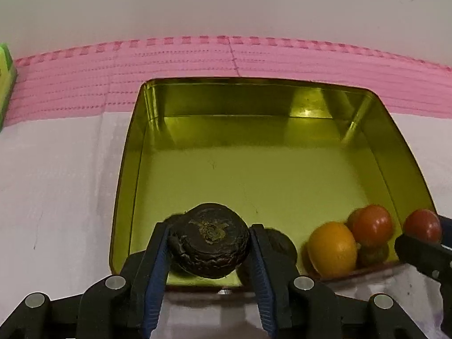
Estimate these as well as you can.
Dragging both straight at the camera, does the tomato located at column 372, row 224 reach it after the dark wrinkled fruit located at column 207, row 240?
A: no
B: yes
B
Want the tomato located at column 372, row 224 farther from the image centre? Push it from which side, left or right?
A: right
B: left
B
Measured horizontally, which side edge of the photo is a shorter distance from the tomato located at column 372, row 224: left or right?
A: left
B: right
B
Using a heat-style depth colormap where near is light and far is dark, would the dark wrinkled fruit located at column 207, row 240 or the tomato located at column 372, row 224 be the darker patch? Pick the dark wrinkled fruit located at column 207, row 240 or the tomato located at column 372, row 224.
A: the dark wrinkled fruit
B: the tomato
B
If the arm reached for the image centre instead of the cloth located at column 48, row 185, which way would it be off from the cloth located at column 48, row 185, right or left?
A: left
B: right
B
